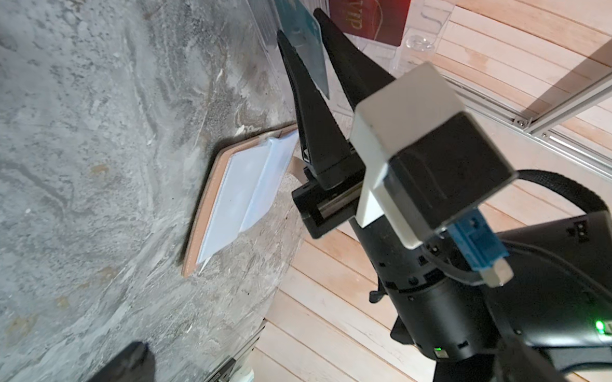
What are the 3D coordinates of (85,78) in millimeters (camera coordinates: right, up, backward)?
(-79, 39, -128)

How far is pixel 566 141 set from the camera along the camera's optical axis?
80.7cm

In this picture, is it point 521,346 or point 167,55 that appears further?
point 167,55

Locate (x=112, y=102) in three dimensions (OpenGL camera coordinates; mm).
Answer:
(-78, 34, -144)

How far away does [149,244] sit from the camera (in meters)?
0.225

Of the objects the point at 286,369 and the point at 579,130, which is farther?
the point at 286,369

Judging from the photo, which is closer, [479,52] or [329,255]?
[479,52]

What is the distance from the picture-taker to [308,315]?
92.3 cm

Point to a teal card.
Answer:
(314, 65)

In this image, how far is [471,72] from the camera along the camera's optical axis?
0.792 m

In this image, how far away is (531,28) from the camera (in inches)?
22.52

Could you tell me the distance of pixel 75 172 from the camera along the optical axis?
146 mm

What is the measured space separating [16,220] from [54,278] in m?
0.044

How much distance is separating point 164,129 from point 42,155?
5.9cm

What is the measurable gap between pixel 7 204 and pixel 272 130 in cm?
20.8

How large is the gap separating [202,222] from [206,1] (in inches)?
5.79

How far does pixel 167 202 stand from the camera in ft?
0.719

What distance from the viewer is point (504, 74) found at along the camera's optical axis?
0.731m
